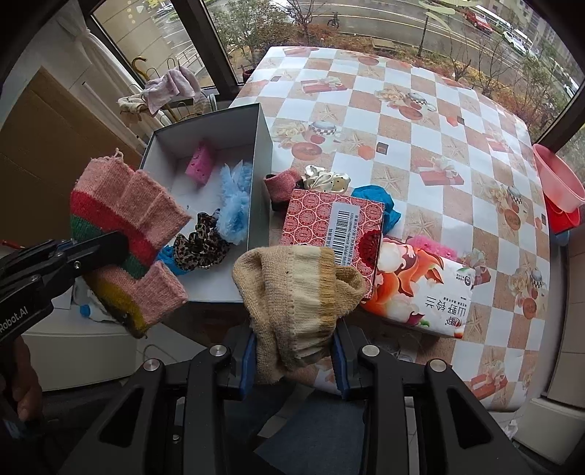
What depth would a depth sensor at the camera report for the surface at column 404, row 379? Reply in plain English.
The surface at column 404, row 379 sits about 6.4 centimetres away.

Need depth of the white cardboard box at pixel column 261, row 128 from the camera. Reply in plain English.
Around 29.2 centimetres.

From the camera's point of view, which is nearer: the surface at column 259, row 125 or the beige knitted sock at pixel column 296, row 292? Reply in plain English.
The beige knitted sock at pixel column 296, row 292 is in front.

